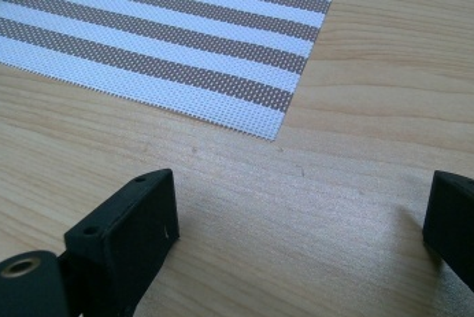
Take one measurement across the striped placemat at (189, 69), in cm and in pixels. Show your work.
Real size ≈ 12.8 cm
Edges: (23, 69), (302, 69)
Apparent size = 302 - 23 = 279 px
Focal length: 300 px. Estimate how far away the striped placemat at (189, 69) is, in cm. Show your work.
Distance = focal length · real size / apparent size = 300 · 12.8 / 279 = 13.8 cm
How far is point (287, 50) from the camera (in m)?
0.14
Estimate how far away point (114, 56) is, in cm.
14.0
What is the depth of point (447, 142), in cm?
11.7
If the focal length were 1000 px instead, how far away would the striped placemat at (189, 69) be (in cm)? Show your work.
Distance = focal length · real size / apparent size = 1000 · 12.8 / 279 = 45.9 cm
